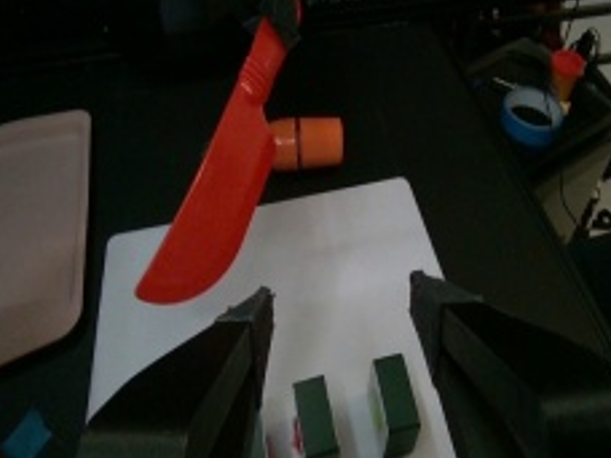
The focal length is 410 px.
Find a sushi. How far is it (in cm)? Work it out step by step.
Pixel: (317, 424)
Edges: (296, 434), (332, 425)
Apparent size = √((332 - 296)² + (434 - 425)²) = 37 px
Actual size ≈ 2.0 cm
Depth = focal length · actual size / apparent size = 410 · 2.0 / 37 = 22.2 cm
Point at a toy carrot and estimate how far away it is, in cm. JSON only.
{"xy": [309, 145], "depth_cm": 34.8}
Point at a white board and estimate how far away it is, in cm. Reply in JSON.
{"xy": [384, 247], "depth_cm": 32.6}
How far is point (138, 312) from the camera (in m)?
0.30
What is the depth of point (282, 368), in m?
0.28
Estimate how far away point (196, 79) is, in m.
0.44
